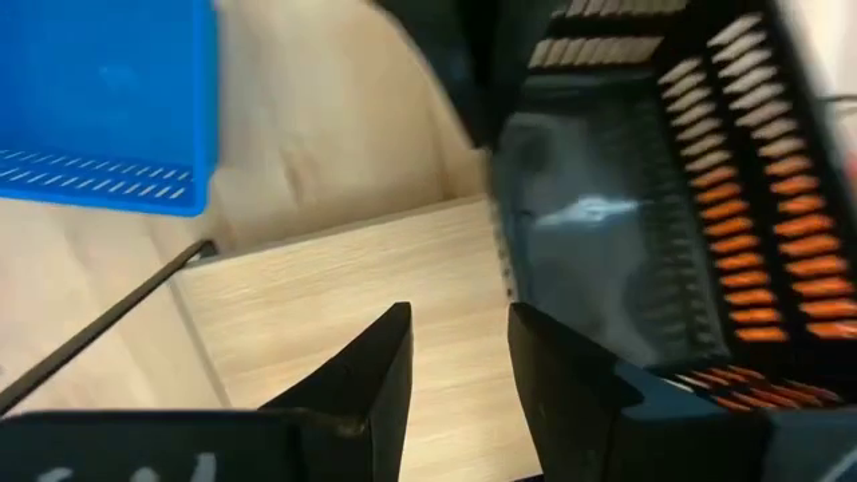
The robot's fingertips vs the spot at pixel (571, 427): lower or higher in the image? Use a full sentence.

The robot's fingertips are higher in the image.

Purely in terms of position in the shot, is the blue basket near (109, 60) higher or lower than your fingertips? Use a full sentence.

The blue basket near (109, 60) is higher in the shot.

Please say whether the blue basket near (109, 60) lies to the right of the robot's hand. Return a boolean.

False

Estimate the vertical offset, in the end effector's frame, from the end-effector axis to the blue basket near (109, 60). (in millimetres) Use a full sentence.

The up/down offset of the blue basket near (109, 60) from the tool axis, in the tool frame, is 66 millimetres up.

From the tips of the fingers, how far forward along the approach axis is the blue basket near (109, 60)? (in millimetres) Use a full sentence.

The along-axis distance from the fingertips to the blue basket near (109, 60) works out to 152 millimetres.

